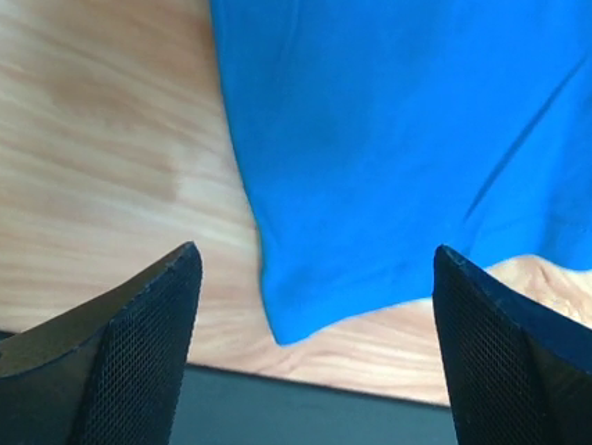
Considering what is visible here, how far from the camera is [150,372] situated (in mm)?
108

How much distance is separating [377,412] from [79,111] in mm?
197

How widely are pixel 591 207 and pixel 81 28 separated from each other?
0.640ft

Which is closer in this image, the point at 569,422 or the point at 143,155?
the point at 569,422

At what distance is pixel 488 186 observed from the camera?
0.649 ft

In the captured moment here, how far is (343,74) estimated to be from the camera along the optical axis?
0.154 metres

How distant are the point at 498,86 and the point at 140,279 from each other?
0.127 metres

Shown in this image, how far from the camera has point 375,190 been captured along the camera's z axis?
0.184m

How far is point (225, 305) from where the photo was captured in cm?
19.7

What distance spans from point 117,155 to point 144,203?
0.018 metres

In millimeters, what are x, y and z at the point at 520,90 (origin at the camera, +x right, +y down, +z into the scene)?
(76, -44, 177)

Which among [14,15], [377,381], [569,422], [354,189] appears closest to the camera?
[569,422]

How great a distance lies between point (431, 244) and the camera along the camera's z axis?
207mm

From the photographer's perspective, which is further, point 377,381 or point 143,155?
point 377,381

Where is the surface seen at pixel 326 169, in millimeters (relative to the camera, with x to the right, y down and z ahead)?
(10, -17, 172)

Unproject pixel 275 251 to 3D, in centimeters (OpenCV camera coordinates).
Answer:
(-0.7, 1.0, 18.6)

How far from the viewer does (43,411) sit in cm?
6.8

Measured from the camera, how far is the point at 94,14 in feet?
0.419

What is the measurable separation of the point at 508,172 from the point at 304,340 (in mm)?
103

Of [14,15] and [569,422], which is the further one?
[14,15]

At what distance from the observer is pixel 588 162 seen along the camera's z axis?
0.203 meters

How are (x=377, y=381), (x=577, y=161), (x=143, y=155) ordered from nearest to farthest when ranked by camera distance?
1. (x=143, y=155)
2. (x=577, y=161)
3. (x=377, y=381)

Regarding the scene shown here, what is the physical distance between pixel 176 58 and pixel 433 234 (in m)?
0.116
